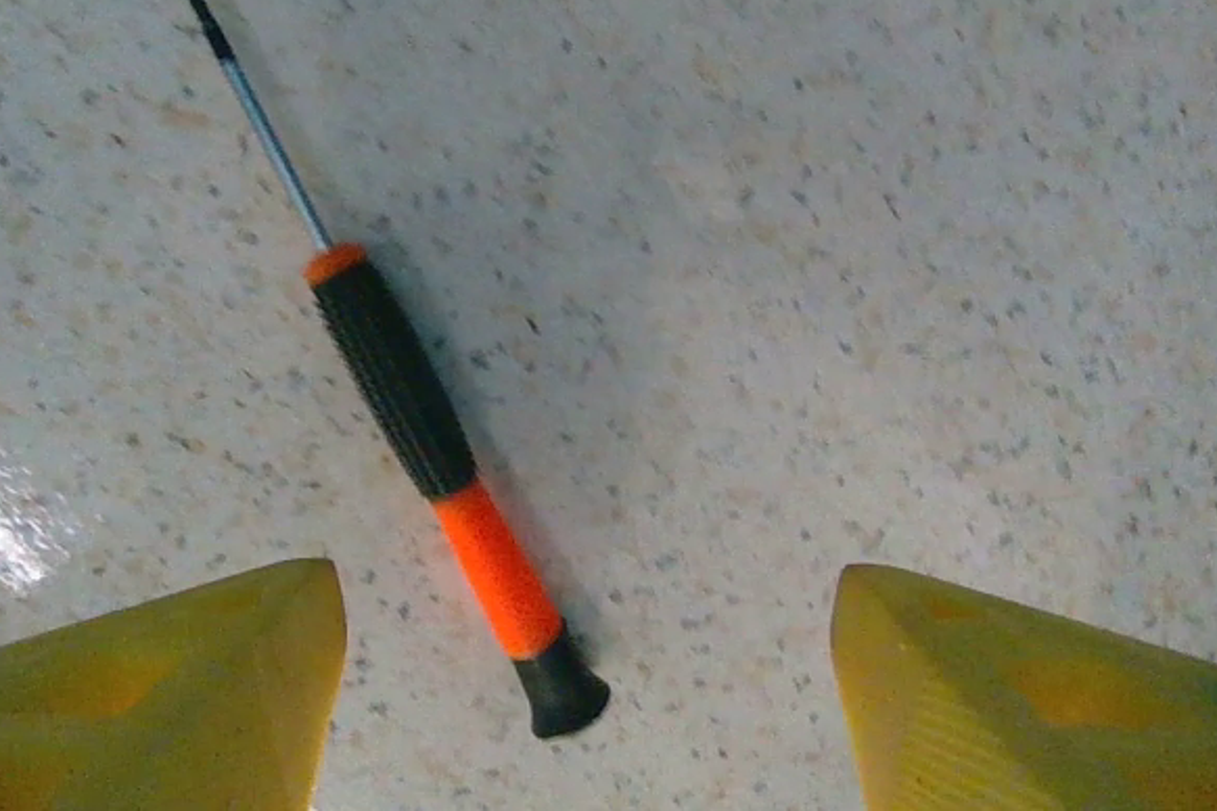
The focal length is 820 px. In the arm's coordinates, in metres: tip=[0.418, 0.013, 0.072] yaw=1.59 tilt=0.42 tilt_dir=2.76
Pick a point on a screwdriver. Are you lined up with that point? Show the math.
Screwdriver: at (369, 325)
Spot straight below the gripper: (532, 465)
Gap right in the image ≈ -0.028 m
Gap up in the image ≈ 0.028 m
Image right, in the arm's axes = (cos(yaw), sin(yaw)) = (cos(1.59), sin(1.59)) = (-0.019, 1.000)
Image up, in the arm's axes = (-sin(yaw), cos(yaw)) = (-1.000, -0.019)
Move = gap right * image right + gap up * image up = -0.028 * (-0.019, 1.000) + 0.028 * (-1.000, -0.019) = (-0.027, -0.029) m
Target = tip + move = (0.418, 0.013) + (-0.027, -0.029) = (0.391, -0.016) m
Distance to move = sqrt((-0.027)^2 + (-0.029)^2) = 0.040 m
Lined up (within 0.02 m)? 0.040 >= 0.02, so no
